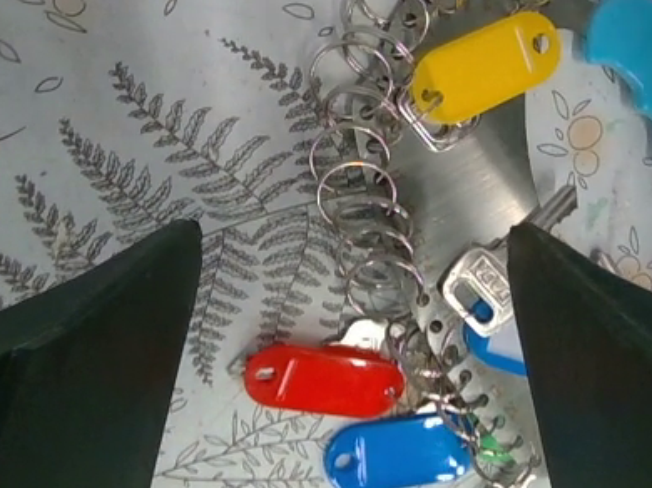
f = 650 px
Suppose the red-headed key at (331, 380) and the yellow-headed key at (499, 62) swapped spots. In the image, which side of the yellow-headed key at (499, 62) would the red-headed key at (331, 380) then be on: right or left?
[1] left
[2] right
[2] right
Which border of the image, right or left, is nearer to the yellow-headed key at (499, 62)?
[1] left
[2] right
[2] right
